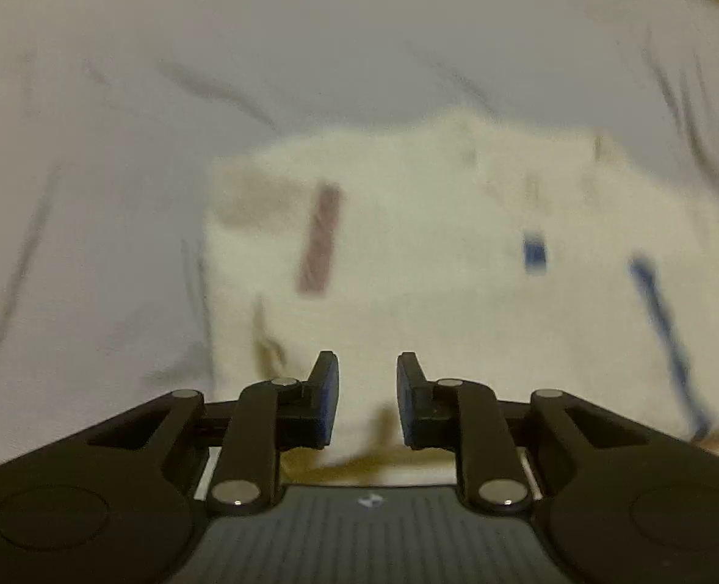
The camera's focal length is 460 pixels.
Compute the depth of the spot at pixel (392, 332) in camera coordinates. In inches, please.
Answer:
9.0 in, roughly.
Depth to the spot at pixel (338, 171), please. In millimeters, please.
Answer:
Looks like 285 mm.
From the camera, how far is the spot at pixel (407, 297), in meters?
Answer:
Looks like 0.243 m.
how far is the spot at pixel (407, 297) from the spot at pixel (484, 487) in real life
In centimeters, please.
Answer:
Around 18.1 cm, point to point.
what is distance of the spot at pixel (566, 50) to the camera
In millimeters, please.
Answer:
Close to 457 mm.
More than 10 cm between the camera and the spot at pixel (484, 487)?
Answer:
Nope
